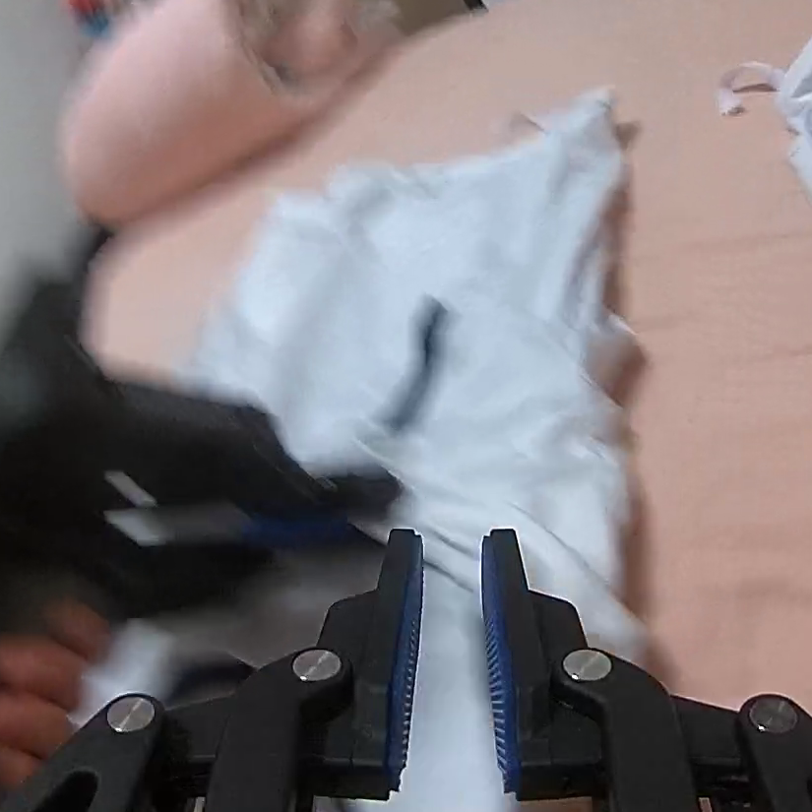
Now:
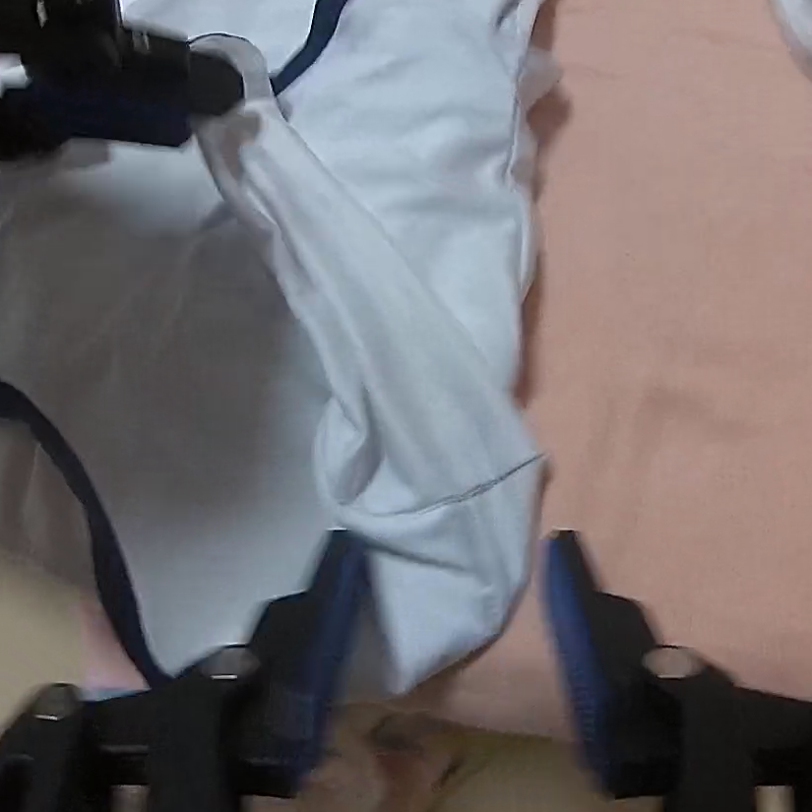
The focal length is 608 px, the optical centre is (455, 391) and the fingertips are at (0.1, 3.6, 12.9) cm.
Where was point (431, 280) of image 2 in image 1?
[540, 542]
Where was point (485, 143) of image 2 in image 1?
[567, 421]
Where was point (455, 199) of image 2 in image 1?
[551, 472]
